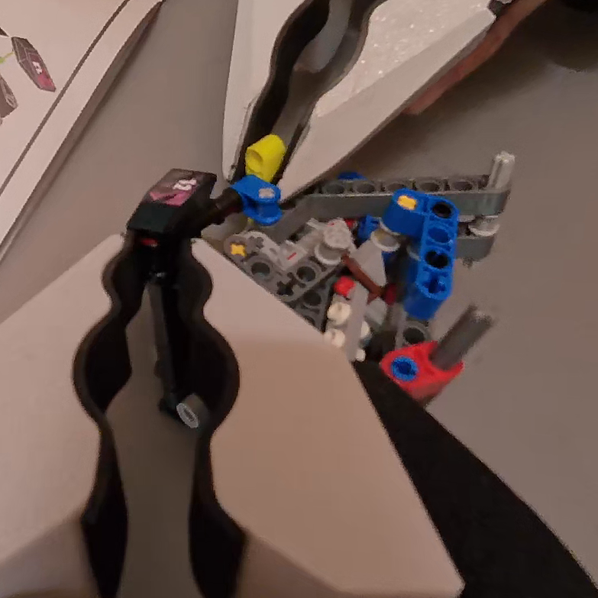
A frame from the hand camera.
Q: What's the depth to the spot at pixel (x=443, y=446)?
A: ~3.5 inches.
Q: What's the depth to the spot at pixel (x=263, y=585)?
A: ~2.7 inches.
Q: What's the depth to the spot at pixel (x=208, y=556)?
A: ~2.9 inches.
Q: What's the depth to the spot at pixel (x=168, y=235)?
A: ~5.1 inches.
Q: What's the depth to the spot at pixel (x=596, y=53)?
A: ~11.9 inches.
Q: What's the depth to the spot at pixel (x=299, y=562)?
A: ~2.7 inches.
